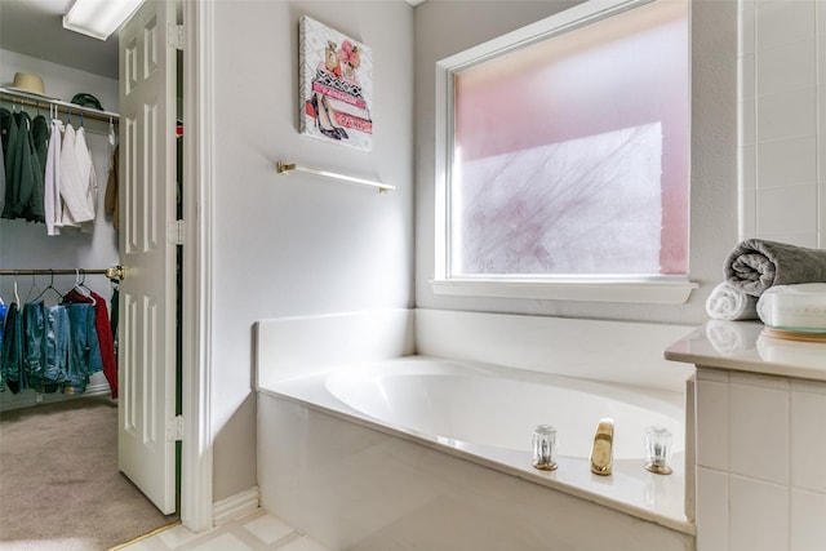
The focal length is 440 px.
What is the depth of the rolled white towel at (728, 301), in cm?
104.4
